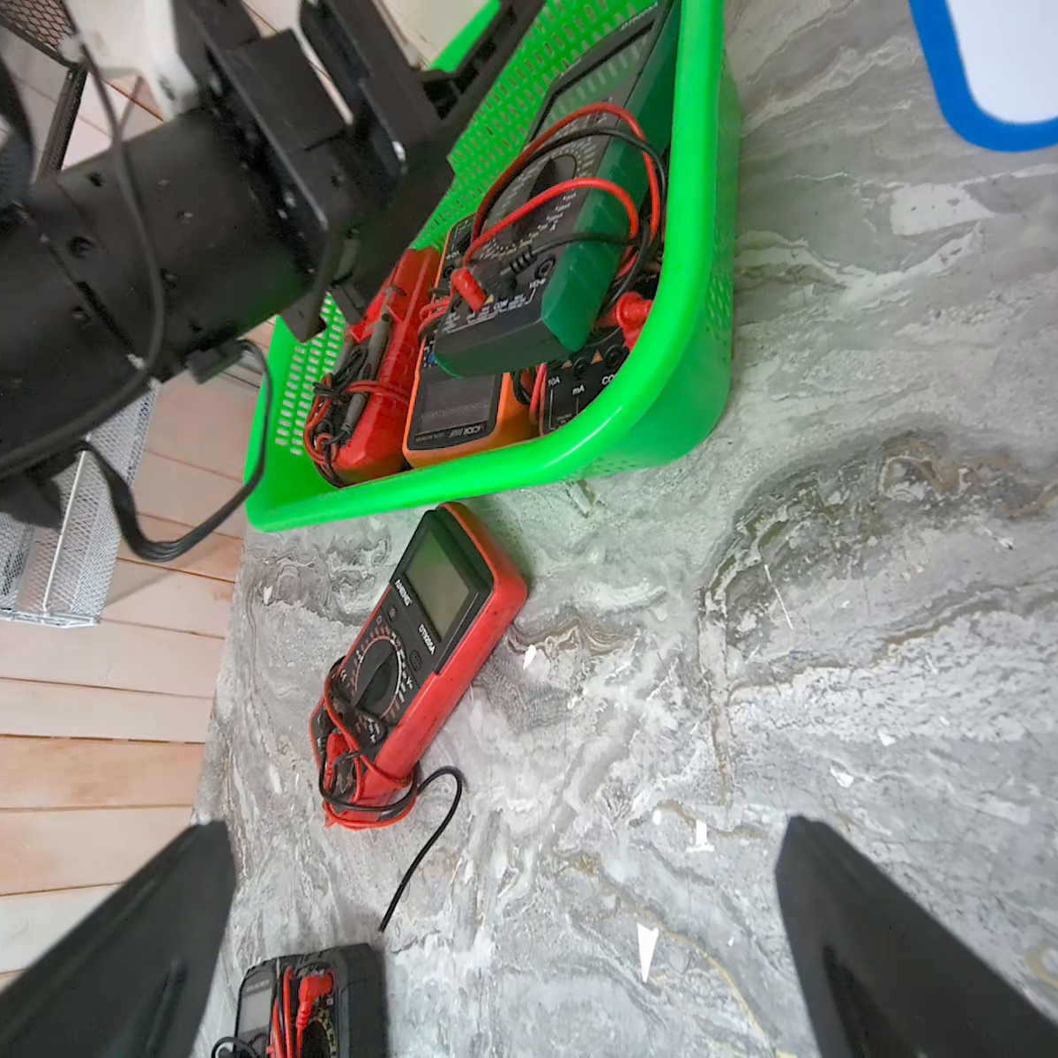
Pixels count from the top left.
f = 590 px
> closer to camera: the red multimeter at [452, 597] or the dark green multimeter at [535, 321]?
The nearer to the camera, of the red multimeter at [452, 597] and the dark green multimeter at [535, 321], is the dark green multimeter.
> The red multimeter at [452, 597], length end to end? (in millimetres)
At full length, the red multimeter at [452, 597] measures close to 189 millimetres.
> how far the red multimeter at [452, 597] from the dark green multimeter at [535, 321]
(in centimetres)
Measured point to point, the red multimeter at [452, 597] and the dark green multimeter at [535, 321] are 16.8 centimetres apart.
